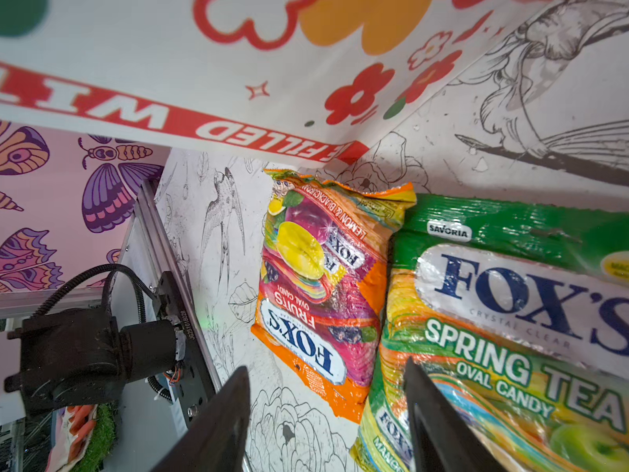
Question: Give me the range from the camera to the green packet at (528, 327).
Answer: 4.4 inches

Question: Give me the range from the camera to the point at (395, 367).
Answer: 5.8 inches

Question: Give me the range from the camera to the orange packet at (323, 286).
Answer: 6.7 inches

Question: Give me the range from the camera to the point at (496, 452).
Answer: 4.4 inches

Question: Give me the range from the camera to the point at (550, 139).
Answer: 5.0 inches

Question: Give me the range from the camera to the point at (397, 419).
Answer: 5.7 inches

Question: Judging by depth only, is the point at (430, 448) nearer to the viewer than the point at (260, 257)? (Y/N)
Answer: Y

